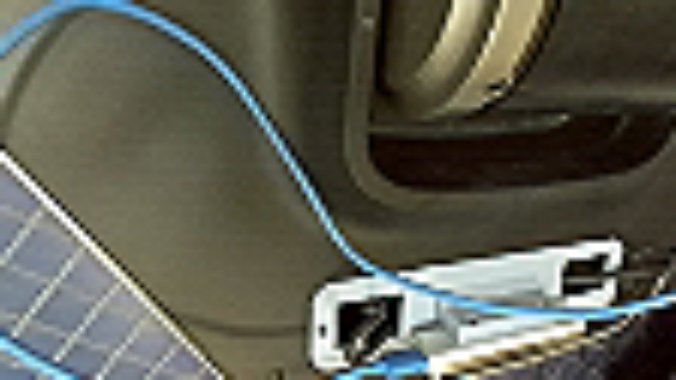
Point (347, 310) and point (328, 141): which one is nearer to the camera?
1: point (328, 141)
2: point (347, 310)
1
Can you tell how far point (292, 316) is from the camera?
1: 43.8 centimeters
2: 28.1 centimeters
2
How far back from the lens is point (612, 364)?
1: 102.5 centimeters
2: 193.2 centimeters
1
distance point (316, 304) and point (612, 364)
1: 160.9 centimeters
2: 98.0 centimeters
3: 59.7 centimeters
2
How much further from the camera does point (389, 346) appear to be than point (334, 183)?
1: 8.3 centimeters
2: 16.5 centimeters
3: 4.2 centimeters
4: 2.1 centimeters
3
